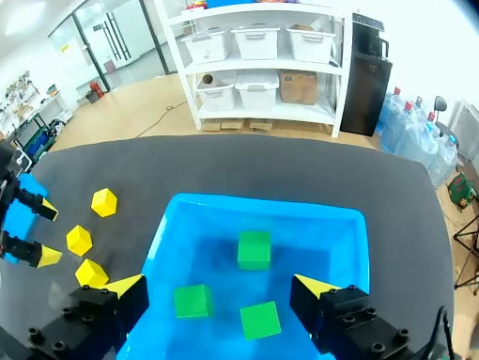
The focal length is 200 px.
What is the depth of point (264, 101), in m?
1.24
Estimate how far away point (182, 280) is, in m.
0.19
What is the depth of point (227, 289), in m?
0.19
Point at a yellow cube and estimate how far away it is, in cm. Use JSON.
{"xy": [103, 205], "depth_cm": 25.9}
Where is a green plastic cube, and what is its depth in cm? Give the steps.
Location: (254, 242)
Endpoints: (238, 250), (270, 250)
Apparent span = 270 − 238 = 32 px
True span ≈ 3.0 cm
Depth = focal length × true span ÷ apparent span = 200 × 3.0 ÷ 32 = 18.8 cm
